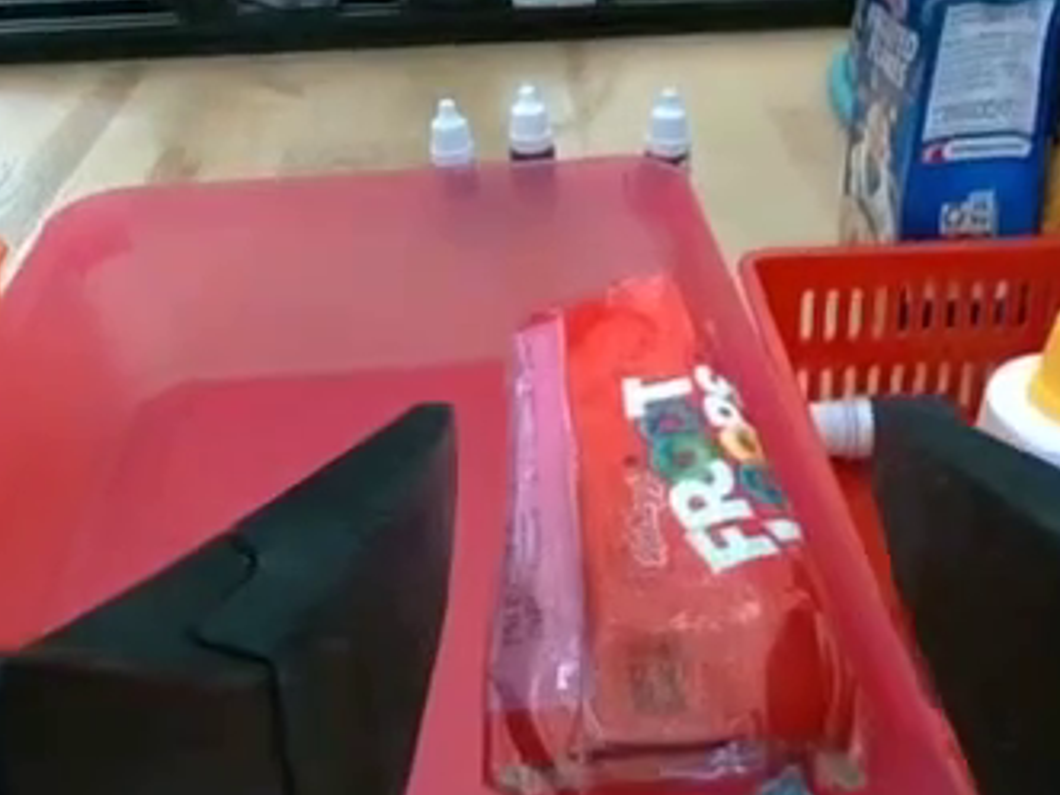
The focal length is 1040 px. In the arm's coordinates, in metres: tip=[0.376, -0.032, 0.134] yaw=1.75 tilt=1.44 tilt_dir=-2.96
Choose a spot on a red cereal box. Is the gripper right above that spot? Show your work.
Red cereal box: pixel (674, 533)
Where the gripper would land: (662, 508)
Gap right in the picture ≈ 0.000 m
Gap up in the picture ≈ -0.003 m
Picture right, in the arm's axes = (cos(yaw), sin(yaw)) = (cos(1.75), sin(1.75)) = (-0.178, 0.984)
Picture up, in the arm's axes = (-sin(yaw), cos(yaw)) = (-0.984, -0.178)
Move = gap right × picture right + gap up × picture up = 0.000 × (-0.178, 0.984) + (-0.003) × (-0.984, -0.178) = (0.003, 0.001) m
Goal = tip + move = (0.376, -0.032) + (0.003, 0.001) = (0.379, -0.031) m
Length of the move = √(0.003² + 0.001²) = 0.003 m
Lined up (within 0.02 m)? 0.003 < 0.02, so yes
